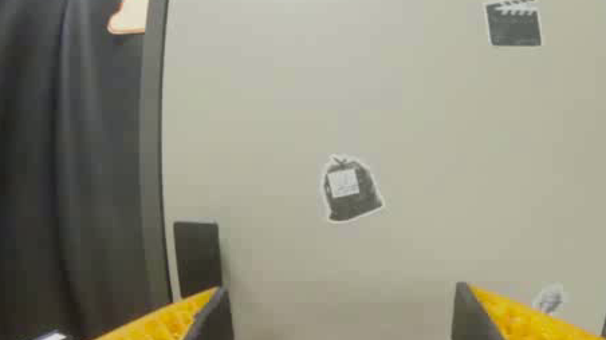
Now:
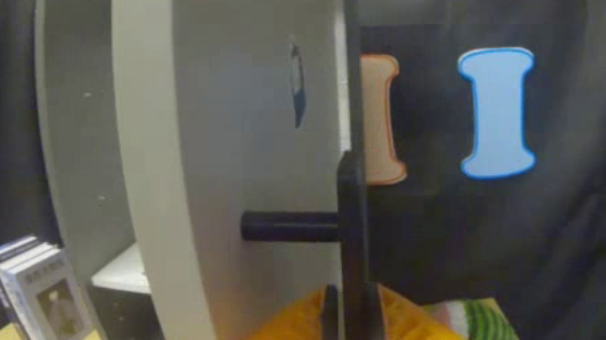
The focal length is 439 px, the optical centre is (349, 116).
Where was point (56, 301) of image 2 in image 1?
out of view
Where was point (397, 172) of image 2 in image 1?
hidden
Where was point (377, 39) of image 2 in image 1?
hidden
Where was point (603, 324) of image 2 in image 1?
out of view
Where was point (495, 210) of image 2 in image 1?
hidden
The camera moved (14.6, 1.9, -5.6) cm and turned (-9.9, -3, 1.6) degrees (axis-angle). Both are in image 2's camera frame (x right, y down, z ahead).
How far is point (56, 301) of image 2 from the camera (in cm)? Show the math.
Same point in image 1: out of view, so can't triangulate
Estimated depth ≈ 65.7 cm
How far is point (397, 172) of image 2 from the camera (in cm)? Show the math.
Same point in image 1: hidden, so can't triangulate
Estimated depth ≈ 89.5 cm
